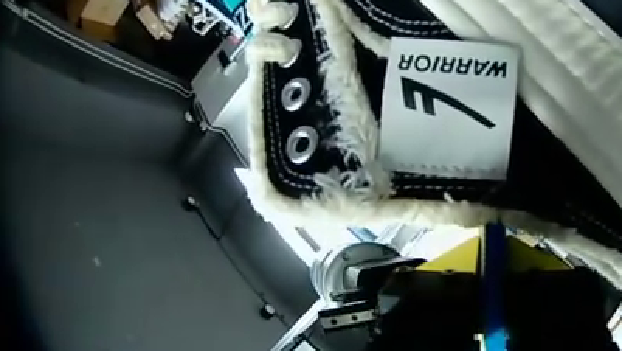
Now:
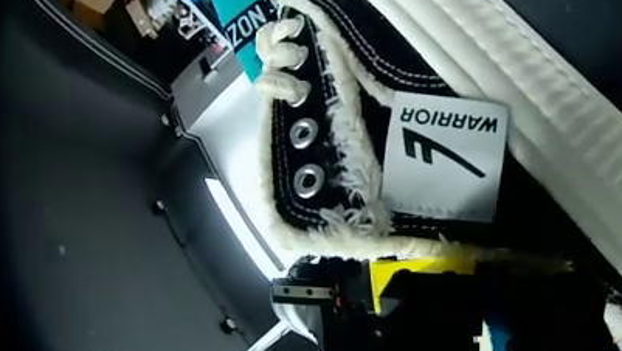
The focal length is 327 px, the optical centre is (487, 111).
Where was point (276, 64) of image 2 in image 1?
[267, 25]
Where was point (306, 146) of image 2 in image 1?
[298, 108]
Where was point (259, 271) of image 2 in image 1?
[296, 254]
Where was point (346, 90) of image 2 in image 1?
[339, 44]
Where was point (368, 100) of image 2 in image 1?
[364, 52]
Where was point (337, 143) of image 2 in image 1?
[331, 101]
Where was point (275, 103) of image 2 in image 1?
[265, 66]
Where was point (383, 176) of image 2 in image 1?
[381, 132]
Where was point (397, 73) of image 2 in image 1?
[394, 22]
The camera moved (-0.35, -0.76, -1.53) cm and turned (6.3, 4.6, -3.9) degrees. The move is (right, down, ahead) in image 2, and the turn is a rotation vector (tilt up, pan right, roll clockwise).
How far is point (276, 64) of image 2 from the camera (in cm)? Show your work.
Match in image 1: (267, 25)
Lens distortion: too large to triangulate
Estimated depth ≈ 11.4 cm
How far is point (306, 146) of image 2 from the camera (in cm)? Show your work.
Match in image 1: (298, 108)
Lens distortion: too large to triangulate
Estimated depth ≈ 10.1 cm
